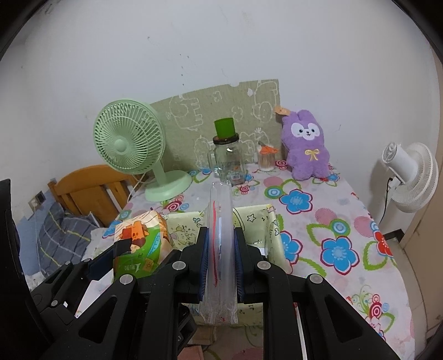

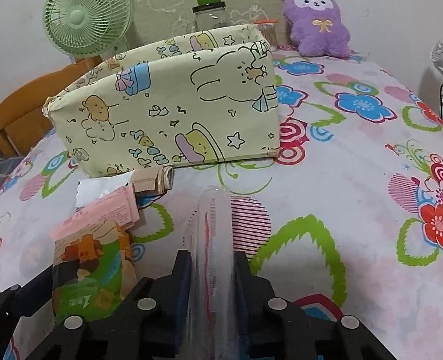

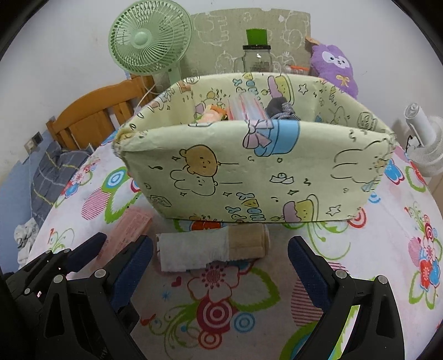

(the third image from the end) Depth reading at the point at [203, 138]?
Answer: 571 millimetres, roughly.
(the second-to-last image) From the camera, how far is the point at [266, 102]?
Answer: The depth is 163 millimetres.
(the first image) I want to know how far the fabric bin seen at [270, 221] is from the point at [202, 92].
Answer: My estimate is 457 millimetres.
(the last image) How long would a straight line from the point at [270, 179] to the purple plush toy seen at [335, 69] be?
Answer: Around 455 millimetres.
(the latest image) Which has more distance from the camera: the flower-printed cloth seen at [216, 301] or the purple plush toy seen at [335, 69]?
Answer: The purple plush toy is the farther one.
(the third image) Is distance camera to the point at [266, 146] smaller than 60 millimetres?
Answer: No.
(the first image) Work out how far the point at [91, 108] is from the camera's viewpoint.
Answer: Around 518 millimetres.
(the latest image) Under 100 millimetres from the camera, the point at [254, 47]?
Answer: No.
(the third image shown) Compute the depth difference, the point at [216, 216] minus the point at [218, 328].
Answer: 47 millimetres behind.
